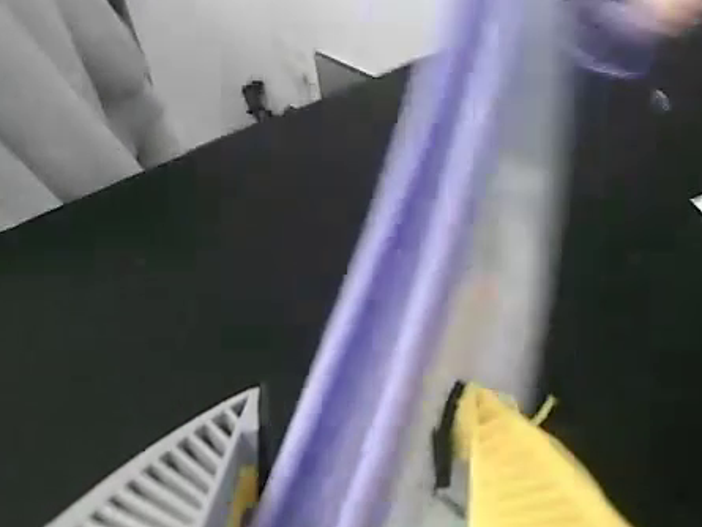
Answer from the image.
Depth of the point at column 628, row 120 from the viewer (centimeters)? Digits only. 43.1
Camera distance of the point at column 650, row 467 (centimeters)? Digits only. 26.9
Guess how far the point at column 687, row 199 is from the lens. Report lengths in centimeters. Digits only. 37.4
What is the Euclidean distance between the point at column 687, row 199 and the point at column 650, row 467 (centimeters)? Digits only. 16.1
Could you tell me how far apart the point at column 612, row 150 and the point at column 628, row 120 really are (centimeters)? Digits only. 3.3
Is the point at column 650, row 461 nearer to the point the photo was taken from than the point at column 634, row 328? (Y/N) Y.
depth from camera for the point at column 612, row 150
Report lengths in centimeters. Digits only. 41.1
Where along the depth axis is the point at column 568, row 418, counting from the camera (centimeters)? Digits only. 28.8
